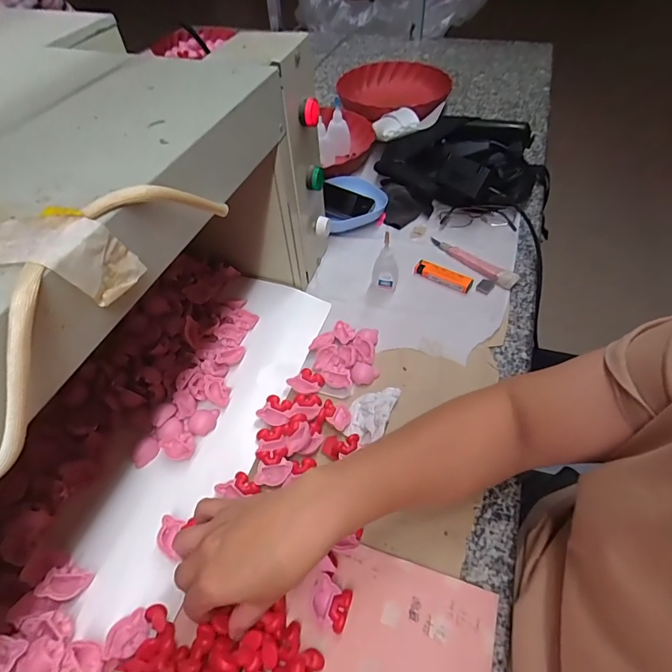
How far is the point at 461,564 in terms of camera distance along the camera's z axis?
0.368 metres

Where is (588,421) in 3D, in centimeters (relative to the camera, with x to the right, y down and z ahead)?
(18.8, 6.4, 31.4)

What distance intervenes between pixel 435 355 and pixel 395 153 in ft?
1.268

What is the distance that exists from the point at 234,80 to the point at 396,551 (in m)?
0.442

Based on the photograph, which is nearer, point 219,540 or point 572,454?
point 219,540

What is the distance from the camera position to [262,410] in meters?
0.456

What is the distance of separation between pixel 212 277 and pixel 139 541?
0.329 metres

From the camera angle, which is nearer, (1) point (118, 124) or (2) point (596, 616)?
(2) point (596, 616)

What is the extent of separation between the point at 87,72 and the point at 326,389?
0.390 metres

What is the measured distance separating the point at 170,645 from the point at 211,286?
15.26 inches

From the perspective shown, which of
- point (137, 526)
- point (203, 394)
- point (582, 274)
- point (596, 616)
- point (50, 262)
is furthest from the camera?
point (582, 274)

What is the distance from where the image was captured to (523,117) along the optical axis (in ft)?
2.849

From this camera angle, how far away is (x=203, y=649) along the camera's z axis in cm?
32.1

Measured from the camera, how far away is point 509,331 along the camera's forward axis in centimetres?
52.7

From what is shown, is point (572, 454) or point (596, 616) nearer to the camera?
point (596, 616)

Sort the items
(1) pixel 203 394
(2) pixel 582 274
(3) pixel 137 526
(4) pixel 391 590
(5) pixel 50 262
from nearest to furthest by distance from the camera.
(5) pixel 50 262 → (4) pixel 391 590 → (3) pixel 137 526 → (1) pixel 203 394 → (2) pixel 582 274

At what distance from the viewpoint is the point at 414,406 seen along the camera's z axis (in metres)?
0.470

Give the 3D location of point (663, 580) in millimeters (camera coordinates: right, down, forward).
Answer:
(179, 134, 230)

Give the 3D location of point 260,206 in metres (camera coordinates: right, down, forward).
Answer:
(-0.083, -0.142, 0.463)

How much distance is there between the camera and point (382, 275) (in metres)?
0.563

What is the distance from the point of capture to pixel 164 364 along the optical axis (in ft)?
1.588

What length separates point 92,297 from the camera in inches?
9.81

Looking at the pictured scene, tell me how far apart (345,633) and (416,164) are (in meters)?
0.666
